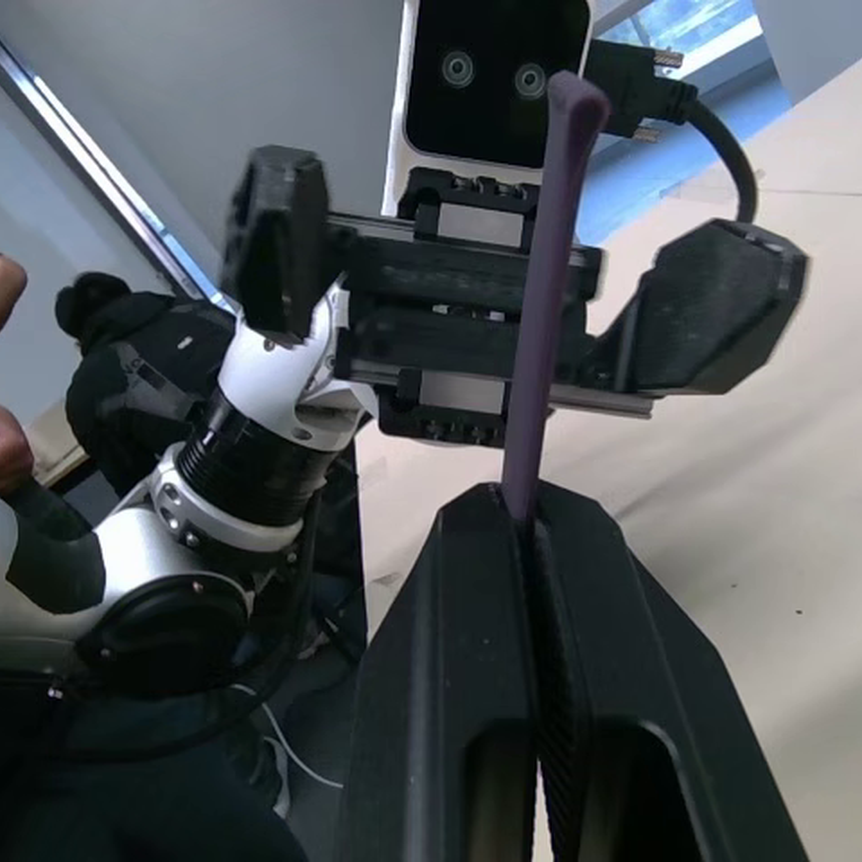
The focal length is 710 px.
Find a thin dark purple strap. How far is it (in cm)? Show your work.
Location: (577, 106)
Edge pixels: (526, 520), (581, 80)
Size in pixels = √((581 − 526)² + (520 − 80)²) = 443 px
Real size ≈ 4.8 cm
Distance = focal length × real size ÷ size in pixels = 710 × 4.8 ÷ 443 = 7.7 cm
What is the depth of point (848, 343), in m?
0.33
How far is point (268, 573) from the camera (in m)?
0.28
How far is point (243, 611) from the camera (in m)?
0.28
